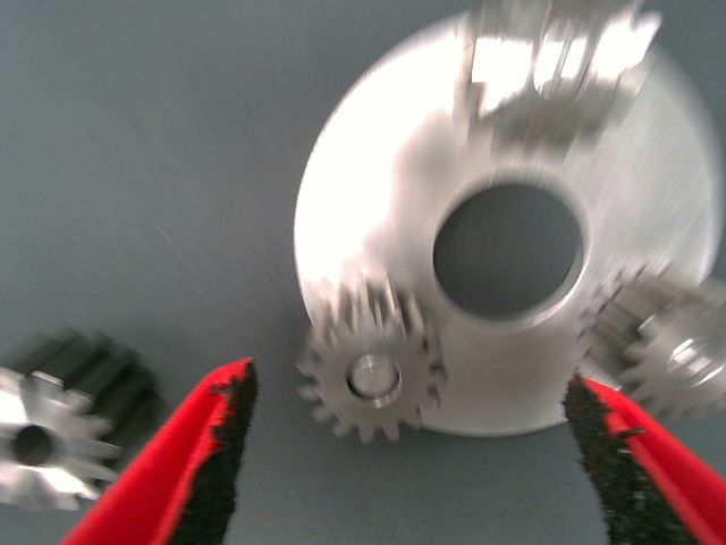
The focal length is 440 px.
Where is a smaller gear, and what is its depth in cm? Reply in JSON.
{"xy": [371, 363], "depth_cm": 12.1}
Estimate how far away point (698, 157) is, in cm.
13.9
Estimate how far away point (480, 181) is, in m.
0.139
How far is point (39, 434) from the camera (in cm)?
13.8
